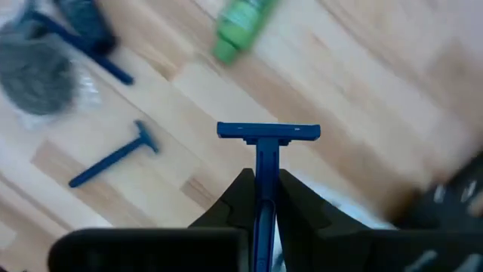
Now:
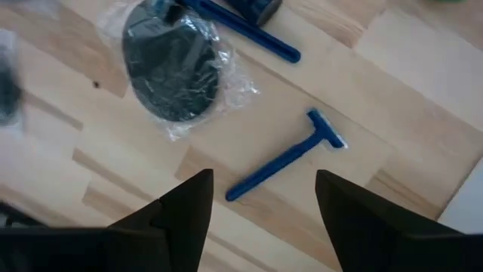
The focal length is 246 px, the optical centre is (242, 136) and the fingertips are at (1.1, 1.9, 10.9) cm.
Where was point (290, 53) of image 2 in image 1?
[125, 78]
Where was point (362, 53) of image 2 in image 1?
[177, 86]
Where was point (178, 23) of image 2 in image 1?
[39, 40]
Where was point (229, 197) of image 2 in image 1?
[71, 184]
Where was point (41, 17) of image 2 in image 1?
out of view
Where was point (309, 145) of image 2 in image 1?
[134, 148]
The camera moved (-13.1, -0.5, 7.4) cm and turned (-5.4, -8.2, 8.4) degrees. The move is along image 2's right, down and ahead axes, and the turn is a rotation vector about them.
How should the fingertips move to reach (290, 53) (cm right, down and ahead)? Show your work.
Match in image 1: (125, 78)
Lens distortion: small
With the camera's turn undone = (125, 78) rotated by (5.4, 8.2, -8.4) degrees = (155, 72)
Disparity in x = 155 − 290 = -135 px
Pixels from centre = 155 − 242 = -87 px
Depth = (focal length × move right − pixels from centre × move ahead) ÷ disparity = (246 × (-13.1) − (-87) × 7.4) ÷ (-135) = (-3222.6 − (-643.8)) ÷ (-135) = -2578.8 ÷ (-135) = 19.1 cm
Right of the camera = (x − centre x) × depth ÷ focal length = (290 − 242) × 19.1 ÷ 246 = 3.7 cm
Down from the camera = (y − centre y) × depth ÷ focal length = (53 − 136) × 19.1 ÷ 246 = -6.4 cm
From the fingertips = (right, down, depth) − fingertips = (3.7, -6.4, 19.1) − (1.1, 1.9, 10.9) = (2.6, -8.3, 8.2) cm
Is that point where the fingertips would close? no
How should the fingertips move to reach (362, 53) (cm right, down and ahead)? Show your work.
Match in image 1: (177, 86)
Lens distortion: small
With the camera's turn undone = (177, 86) rotated by (5.4, 8.2, -8.4) degrees = (204, 71)
Disparity in x = 204 − 362 = -158 px
Pixels from centre = 204 − 242 = -38 px
Depth = (focal length × move right − pixels from centre × move ahead) ÷ disparity = (246 × (-13.1) − (-38) × 7.4) ÷ (-158) = (-3222.6 − (-281.2)) ÷ (-158) = -2941.4 ÷ (-158) = 18.6 cm
Right of the camera ≈ 9.2 cm
Down from the camera ≈ -6.4 cm
From the fingertips = (right, down, depth) − fingertips = (9.2, -6.4, 18.6) − (1.1, 1.9, 10.9) = (8.1, -8.3, 7.7) cm
Is that point where the fingertips would close? no
